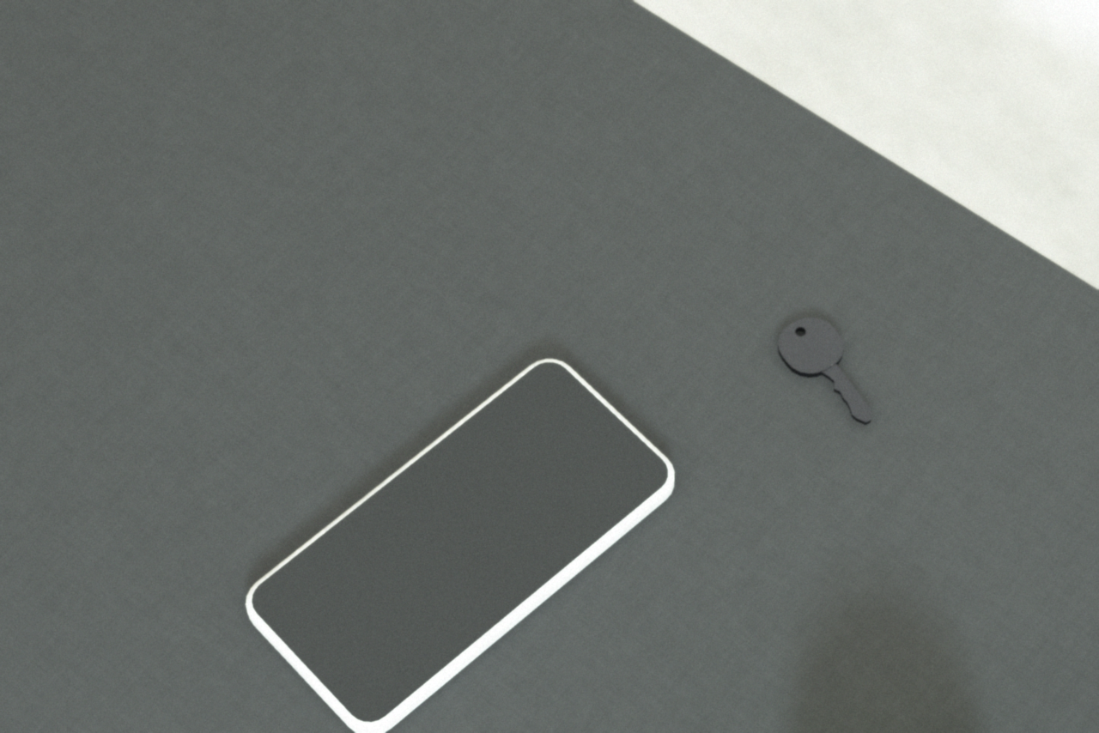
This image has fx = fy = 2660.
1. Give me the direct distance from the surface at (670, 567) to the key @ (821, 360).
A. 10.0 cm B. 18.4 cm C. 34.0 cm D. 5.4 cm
A.
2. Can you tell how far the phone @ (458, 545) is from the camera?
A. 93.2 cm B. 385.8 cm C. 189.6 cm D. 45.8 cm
A.
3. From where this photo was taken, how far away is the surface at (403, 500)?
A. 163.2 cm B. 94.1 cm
B.
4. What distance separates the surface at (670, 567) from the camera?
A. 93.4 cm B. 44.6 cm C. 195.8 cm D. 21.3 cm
A.
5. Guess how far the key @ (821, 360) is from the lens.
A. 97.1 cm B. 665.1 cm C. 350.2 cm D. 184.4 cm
A.
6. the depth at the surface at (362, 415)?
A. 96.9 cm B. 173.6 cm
A.
